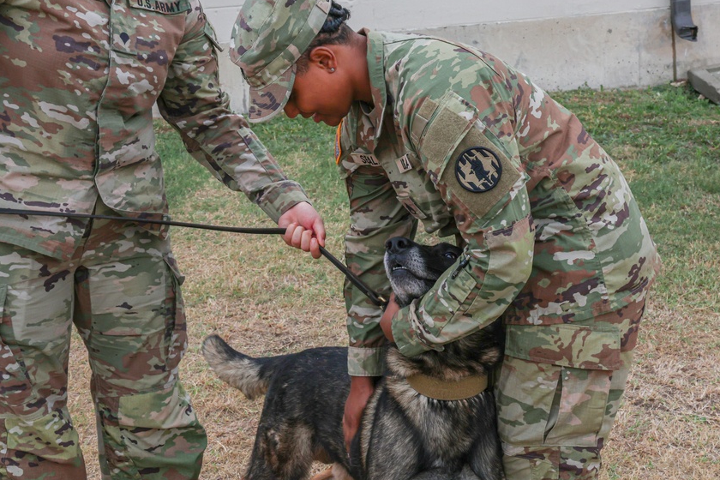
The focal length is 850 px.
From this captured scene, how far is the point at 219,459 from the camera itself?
414 cm

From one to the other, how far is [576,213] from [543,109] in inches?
11.7

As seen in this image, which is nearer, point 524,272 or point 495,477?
point 524,272

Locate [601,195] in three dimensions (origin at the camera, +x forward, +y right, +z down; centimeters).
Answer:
(233, 67, -12)

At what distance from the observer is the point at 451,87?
82.1 inches

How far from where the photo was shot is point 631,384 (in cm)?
450

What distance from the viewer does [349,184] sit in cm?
280

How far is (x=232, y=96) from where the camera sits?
933 cm

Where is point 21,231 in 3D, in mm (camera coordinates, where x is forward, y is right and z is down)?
(2589, -1023, -24)

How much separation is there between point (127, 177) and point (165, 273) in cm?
38

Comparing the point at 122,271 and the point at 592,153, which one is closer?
the point at 592,153

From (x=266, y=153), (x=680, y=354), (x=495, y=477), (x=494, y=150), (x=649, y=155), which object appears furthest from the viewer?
(x=649, y=155)

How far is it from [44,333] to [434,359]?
1228 mm

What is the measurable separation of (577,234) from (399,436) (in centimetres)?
87

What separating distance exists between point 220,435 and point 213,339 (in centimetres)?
95

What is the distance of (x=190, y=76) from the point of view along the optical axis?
288 centimetres

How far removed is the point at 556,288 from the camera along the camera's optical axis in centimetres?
234

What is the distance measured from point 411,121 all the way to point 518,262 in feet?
1.47

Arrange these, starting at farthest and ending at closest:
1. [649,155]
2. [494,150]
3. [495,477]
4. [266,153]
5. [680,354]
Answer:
[649,155]
[680,354]
[266,153]
[495,477]
[494,150]

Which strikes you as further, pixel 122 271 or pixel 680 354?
pixel 680 354

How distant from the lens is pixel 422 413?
265 centimetres

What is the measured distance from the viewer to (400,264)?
2.54 metres

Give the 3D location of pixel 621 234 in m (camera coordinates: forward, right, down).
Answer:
(2.35, 0.73, -0.02)
